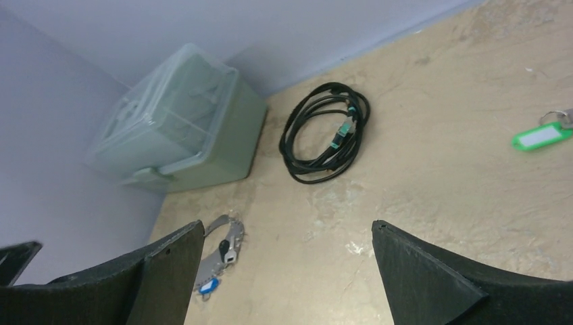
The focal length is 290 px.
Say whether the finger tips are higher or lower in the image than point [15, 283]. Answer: Higher.
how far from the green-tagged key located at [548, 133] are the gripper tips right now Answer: Roughly 0.287 m.
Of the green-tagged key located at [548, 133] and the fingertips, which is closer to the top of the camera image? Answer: The green-tagged key located at [548, 133].
